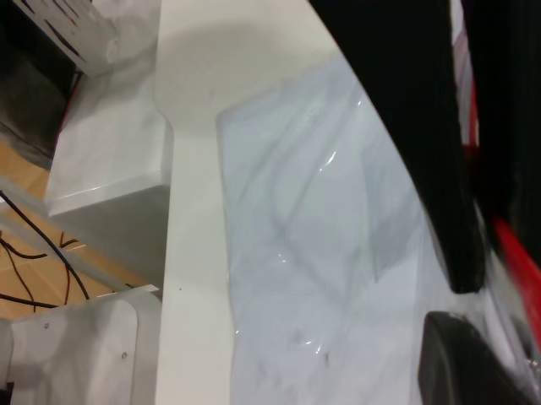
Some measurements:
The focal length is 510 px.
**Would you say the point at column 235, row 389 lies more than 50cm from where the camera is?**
no

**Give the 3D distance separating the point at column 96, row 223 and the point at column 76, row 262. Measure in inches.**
Roughly 7.7in in a straight line.

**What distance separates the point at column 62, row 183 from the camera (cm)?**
The point at column 62, row 183 sits about 109.7cm away.

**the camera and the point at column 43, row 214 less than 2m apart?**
yes

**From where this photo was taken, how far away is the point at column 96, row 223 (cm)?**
Roughly 108.9cm from the viewpoint.

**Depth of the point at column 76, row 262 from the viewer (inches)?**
Estimated at 48.4in.

